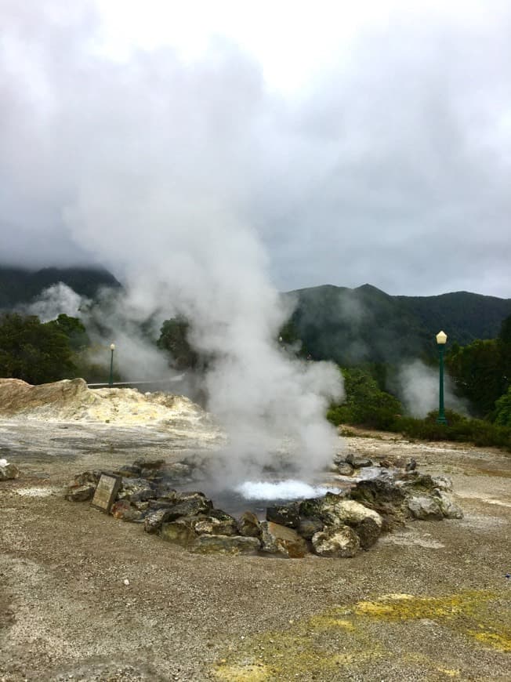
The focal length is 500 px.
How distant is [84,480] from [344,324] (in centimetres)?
5396

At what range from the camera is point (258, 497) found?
10.0m

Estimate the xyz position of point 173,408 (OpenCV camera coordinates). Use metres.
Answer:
(-4.26, 3.49, 25.78)

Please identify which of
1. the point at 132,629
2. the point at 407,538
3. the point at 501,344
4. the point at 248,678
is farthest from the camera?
the point at 501,344

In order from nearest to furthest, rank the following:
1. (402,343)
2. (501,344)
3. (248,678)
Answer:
(248,678)
(501,344)
(402,343)

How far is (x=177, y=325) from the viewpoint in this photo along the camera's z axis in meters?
21.5

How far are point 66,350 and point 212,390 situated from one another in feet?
78.0

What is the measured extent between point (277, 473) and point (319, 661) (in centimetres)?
857

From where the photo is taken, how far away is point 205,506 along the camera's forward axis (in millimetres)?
7746

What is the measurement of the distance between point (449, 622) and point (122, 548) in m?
3.95

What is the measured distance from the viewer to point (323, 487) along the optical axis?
36.9ft

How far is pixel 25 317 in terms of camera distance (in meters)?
35.7

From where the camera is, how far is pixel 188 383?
28.5m

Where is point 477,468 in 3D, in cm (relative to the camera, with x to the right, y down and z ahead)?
(603, 345, 1344)

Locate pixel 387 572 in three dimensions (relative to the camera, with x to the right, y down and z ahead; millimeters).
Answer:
(1557, 2731, 5844)

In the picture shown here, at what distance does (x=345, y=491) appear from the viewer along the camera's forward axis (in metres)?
10.8

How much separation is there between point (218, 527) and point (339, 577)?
1.98m

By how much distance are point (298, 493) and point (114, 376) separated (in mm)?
33918

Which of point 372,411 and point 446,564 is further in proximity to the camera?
point 372,411

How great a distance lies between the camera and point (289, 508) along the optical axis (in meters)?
8.12

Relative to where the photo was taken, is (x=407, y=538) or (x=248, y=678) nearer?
(x=248, y=678)

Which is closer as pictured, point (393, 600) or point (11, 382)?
point (393, 600)

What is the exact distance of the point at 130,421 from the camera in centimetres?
2300
